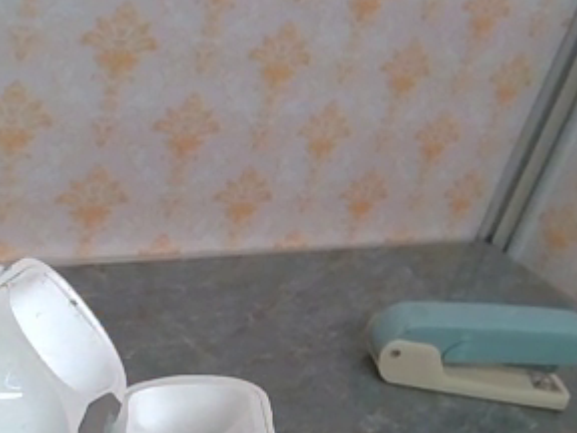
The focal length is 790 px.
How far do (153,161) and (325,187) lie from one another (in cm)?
18.9

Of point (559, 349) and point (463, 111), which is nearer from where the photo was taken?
point (559, 349)

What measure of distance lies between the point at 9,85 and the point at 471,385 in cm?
38.5

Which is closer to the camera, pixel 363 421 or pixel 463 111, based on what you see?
pixel 363 421

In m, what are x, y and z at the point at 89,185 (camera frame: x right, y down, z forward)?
(-0.155, -0.024, 0.603)

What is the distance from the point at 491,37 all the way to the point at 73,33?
0.417 meters

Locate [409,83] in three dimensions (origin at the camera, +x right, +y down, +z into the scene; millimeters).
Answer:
(108, -120, 751)

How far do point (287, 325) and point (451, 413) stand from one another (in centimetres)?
13.1

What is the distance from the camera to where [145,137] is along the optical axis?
61.4 cm

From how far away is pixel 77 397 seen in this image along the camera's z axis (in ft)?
0.276

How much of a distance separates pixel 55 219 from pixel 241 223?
0.586 ft

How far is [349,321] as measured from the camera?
624mm

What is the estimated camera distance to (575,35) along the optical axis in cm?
83.6

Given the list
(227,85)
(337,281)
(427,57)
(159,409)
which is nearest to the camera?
(159,409)

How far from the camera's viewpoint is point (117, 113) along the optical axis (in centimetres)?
58.9

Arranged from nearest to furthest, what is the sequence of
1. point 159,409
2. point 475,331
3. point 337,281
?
point 159,409, point 475,331, point 337,281

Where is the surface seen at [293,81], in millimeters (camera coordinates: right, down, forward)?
(2, -111, 673)

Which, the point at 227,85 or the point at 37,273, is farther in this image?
the point at 227,85

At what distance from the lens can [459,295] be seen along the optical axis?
2.385 ft

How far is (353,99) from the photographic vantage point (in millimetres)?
721

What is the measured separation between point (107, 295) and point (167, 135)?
0.144 meters

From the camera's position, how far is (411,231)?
0.856 m

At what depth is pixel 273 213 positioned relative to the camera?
2.395 feet
